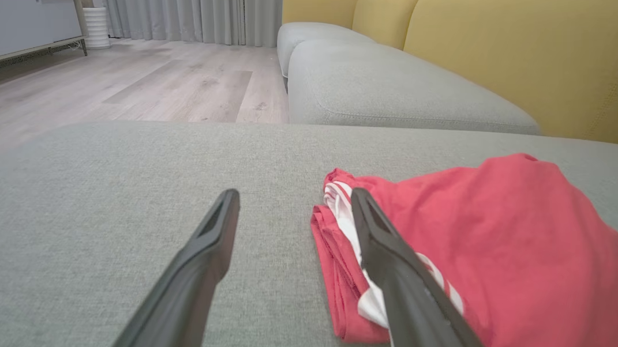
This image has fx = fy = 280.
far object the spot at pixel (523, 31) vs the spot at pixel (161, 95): spot at pixel (161, 95)
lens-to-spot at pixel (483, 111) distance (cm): 65
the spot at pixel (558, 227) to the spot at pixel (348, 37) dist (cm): 155
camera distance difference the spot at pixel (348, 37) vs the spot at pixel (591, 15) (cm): 90
